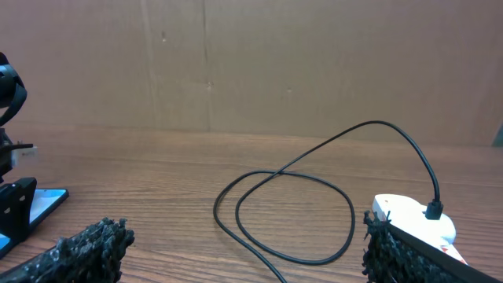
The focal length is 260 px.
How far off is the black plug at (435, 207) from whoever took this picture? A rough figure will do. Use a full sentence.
By my estimate, the black plug at (435, 207) is 27cm from the camera.
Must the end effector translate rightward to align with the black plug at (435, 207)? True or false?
True
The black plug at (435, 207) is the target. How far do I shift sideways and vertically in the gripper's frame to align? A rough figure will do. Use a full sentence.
In the end effector's frame, pointing the fingers straight at the black plug at (435, 207) calls for a shift of 20cm right and 11cm down.
